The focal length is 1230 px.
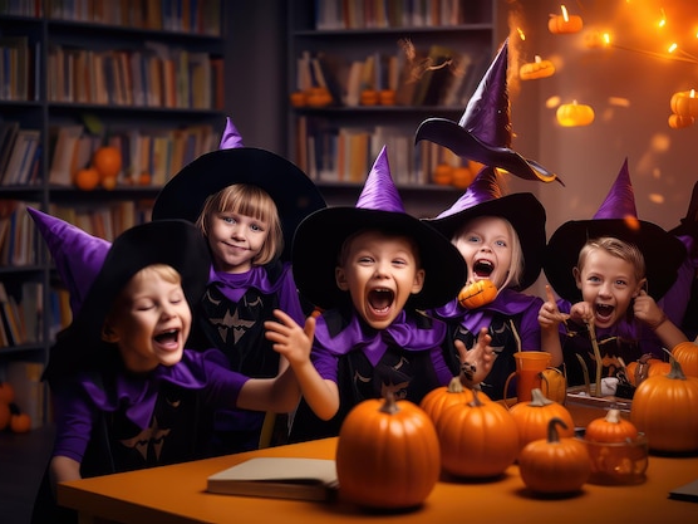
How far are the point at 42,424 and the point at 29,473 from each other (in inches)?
45.9

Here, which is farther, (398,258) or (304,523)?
(398,258)

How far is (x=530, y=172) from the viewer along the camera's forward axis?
3600 mm

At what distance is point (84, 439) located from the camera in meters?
2.70

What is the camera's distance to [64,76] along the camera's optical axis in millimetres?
6834

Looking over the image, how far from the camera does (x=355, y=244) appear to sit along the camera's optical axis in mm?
3129

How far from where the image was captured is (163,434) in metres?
2.84

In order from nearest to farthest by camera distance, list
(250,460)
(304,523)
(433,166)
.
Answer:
(304,523) → (250,460) → (433,166)

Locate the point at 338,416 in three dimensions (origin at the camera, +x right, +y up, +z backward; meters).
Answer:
(-0.03, -0.40, -3.20)

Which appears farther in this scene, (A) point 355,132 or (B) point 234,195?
(A) point 355,132

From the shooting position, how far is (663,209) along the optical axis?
5776mm

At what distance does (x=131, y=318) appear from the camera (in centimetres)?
273

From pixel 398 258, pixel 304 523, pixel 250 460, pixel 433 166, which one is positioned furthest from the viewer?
pixel 433 166

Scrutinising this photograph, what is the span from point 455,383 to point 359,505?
45 cm

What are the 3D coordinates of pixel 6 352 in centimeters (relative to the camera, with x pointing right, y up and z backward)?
(-189, -50, -679)

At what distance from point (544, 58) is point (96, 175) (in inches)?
102

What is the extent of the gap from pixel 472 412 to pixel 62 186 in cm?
481

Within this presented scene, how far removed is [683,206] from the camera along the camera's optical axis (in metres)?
5.71

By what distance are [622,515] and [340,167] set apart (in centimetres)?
550

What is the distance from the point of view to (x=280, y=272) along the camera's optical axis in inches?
142

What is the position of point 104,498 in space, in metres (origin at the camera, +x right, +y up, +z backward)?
(-0.46, -0.44, -2.30)

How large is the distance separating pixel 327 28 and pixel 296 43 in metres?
0.25

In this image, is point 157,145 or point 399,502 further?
point 157,145
